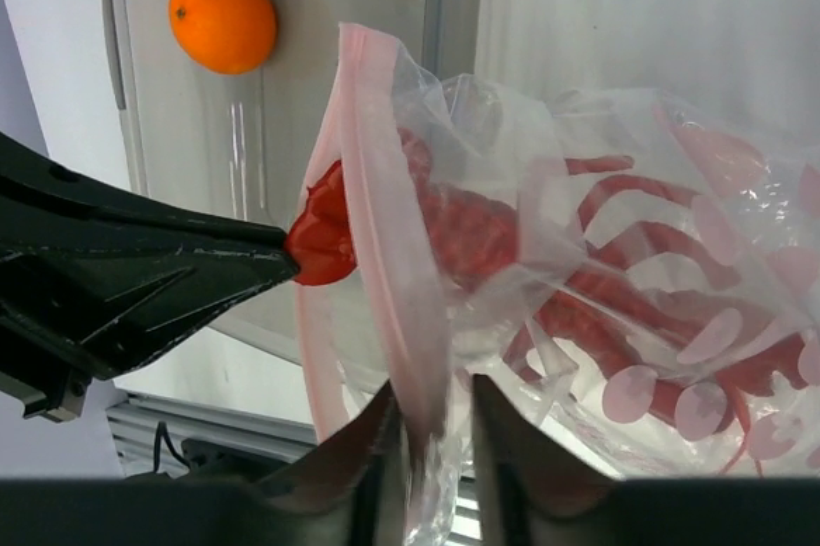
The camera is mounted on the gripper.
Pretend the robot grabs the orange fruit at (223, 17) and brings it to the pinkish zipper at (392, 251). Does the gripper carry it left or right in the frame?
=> Right.
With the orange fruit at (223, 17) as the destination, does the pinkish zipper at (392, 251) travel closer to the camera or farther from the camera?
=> Farther.
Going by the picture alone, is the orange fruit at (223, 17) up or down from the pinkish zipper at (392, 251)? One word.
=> Up.
